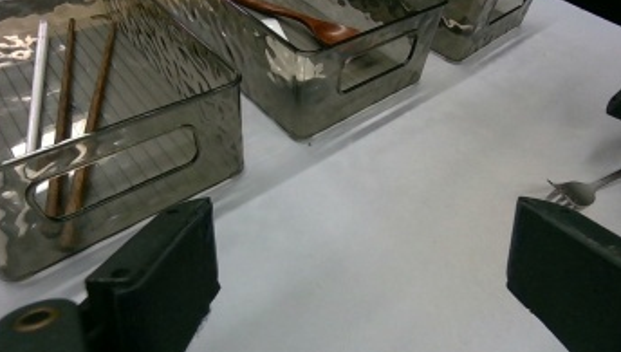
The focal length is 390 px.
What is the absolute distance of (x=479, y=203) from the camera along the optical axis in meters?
0.274

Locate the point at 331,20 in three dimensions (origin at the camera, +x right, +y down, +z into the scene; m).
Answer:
(0.023, -0.166, 0.427)

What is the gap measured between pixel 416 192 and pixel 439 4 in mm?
150

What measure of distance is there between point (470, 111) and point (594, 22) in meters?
0.295

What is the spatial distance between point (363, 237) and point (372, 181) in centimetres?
4.9

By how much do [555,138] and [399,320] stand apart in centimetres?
22.9

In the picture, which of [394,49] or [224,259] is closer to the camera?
[224,259]

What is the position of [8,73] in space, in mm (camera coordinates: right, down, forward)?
(-243, -82, 331)

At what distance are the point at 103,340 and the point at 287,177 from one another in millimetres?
215

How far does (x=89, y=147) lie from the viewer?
18.9 cm

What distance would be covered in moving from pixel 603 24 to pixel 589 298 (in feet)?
1.867

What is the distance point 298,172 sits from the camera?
28.3 centimetres

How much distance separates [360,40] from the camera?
0.872 ft

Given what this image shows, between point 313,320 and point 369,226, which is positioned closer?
point 313,320

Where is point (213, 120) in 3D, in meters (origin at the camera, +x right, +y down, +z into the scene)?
(-0.055, -0.032, 0.228)

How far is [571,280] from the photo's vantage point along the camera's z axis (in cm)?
7.2

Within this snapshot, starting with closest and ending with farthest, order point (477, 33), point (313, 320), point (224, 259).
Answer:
point (313, 320) → point (224, 259) → point (477, 33)

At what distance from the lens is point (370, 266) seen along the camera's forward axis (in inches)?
9.27

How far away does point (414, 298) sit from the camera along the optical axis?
223mm

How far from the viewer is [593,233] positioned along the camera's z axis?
7.2 cm

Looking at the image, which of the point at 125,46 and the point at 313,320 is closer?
the point at 313,320

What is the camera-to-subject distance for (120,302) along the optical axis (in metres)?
0.063

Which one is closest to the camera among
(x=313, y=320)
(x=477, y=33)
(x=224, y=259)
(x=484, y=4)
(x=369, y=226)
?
(x=313, y=320)
